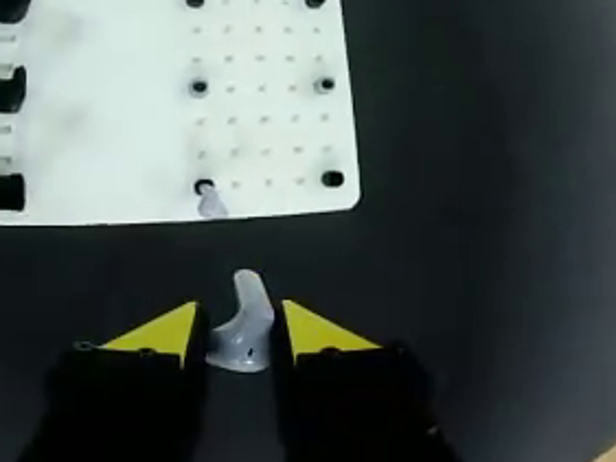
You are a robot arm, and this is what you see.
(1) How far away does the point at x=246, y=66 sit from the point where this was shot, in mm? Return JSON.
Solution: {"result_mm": 273}
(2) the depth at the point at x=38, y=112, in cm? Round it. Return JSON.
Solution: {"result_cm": 24}
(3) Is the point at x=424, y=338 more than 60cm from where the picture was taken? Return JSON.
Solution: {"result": false}
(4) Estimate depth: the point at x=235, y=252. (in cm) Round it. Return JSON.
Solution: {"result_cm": 29}
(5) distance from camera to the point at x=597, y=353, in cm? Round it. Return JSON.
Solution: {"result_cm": 39}
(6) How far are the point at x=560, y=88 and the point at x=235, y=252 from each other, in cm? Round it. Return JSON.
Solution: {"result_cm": 31}
